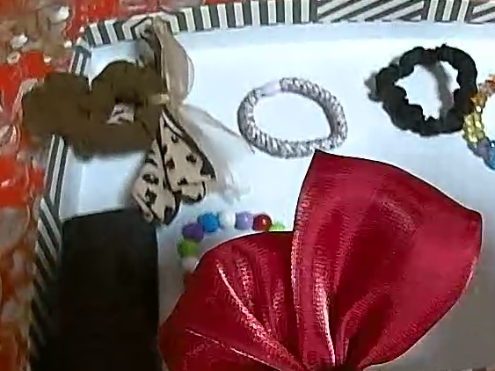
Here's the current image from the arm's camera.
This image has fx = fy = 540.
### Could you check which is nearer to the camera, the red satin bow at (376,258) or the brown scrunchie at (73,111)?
red satin bow

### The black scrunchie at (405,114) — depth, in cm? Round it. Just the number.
30

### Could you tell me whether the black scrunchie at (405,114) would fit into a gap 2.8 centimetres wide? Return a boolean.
False

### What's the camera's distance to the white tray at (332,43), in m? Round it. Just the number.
0.33

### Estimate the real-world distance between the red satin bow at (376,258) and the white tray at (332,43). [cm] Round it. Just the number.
25

